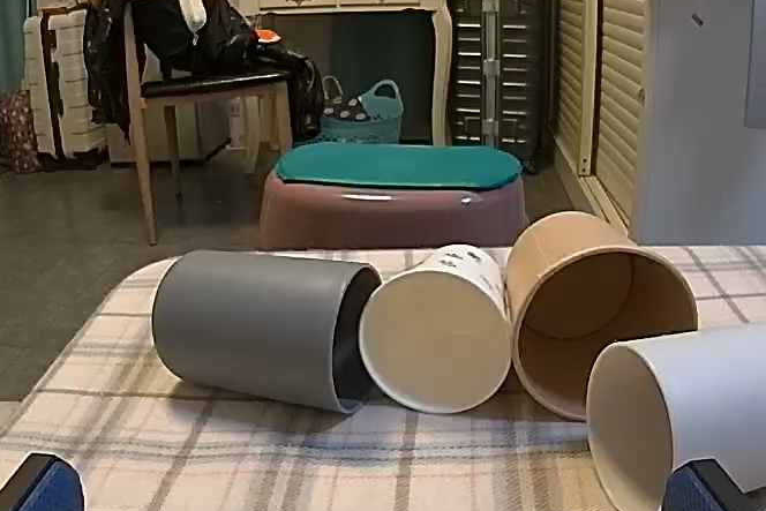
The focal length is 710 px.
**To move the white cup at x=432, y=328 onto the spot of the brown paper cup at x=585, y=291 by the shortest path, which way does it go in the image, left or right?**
Right

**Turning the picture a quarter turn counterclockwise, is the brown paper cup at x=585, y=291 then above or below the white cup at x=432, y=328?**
Above

